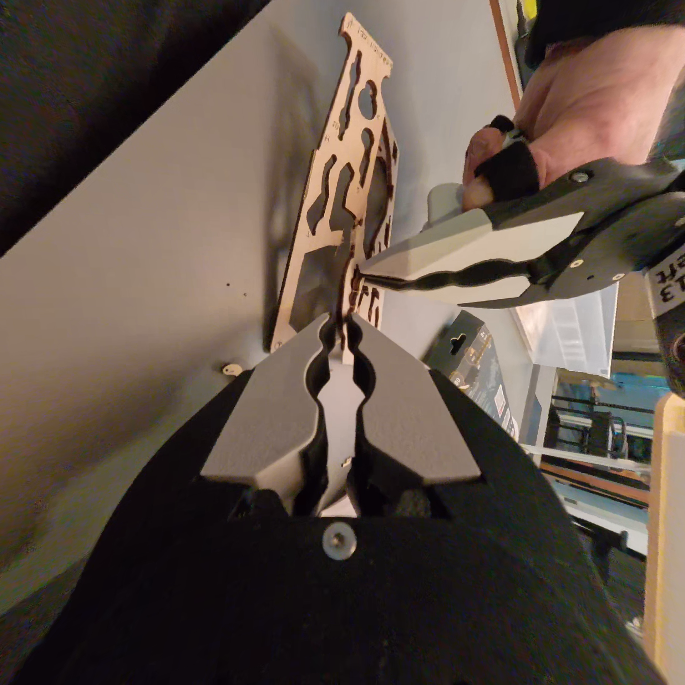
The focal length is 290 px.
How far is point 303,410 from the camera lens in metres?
0.080

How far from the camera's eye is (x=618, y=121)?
13.2 centimetres

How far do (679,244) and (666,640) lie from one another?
0.295m

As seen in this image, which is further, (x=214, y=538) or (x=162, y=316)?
(x=162, y=316)

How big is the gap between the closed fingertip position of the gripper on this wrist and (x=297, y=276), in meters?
0.031

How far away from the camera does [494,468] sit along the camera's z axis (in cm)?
6.5

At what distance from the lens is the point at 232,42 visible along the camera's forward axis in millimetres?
133

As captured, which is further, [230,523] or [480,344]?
[480,344]

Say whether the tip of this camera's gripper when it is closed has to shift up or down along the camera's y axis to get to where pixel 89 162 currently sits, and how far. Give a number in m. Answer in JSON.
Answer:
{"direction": "up", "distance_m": 0.050}

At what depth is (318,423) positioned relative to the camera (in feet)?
0.248

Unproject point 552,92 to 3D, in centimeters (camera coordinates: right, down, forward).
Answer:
(11.1, -13.2, 15.2)

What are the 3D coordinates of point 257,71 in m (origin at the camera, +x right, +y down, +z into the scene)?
(-0.042, -0.135, 0.143)

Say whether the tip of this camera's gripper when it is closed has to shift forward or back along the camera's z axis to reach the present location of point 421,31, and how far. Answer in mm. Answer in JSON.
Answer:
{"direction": "forward", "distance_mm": 87}

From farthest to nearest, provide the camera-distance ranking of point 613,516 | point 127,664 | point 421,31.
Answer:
point 613,516 → point 421,31 → point 127,664

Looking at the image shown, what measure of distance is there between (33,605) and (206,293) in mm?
123

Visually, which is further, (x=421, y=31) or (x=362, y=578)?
(x=421, y=31)

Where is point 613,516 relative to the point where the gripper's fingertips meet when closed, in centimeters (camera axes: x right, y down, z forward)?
(274.4, 178.0, 275.9)

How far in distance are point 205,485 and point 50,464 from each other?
0.079 metres

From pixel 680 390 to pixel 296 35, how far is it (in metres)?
0.263

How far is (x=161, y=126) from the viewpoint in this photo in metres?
0.116

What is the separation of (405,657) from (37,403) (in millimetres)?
125

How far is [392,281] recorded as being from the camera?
0.159 meters

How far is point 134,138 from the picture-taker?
11.0 cm

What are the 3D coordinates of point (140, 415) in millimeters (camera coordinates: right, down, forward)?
(-81, 29, 115)

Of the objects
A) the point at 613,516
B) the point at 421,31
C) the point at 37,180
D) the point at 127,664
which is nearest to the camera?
the point at 127,664

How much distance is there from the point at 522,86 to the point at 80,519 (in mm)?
628

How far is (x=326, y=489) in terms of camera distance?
0.185 m
